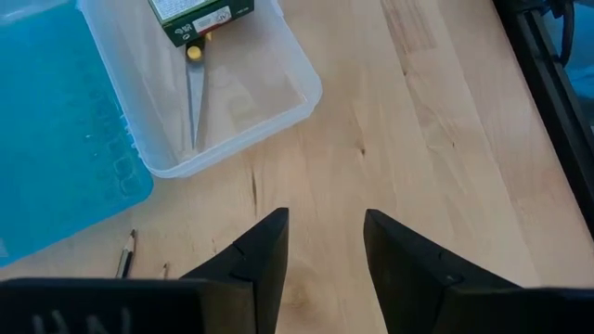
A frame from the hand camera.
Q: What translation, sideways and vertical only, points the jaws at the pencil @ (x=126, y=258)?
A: 14 cm left / 8 cm down
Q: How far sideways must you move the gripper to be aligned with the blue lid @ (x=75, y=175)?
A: 18 cm left
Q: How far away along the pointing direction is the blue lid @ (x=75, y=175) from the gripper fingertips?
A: Roughly 12 cm
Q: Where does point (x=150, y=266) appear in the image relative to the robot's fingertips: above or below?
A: Below
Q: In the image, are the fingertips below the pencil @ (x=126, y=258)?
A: No
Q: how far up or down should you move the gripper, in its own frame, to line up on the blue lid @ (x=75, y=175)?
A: 3 cm down
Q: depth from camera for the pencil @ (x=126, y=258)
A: Roughly 22 cm
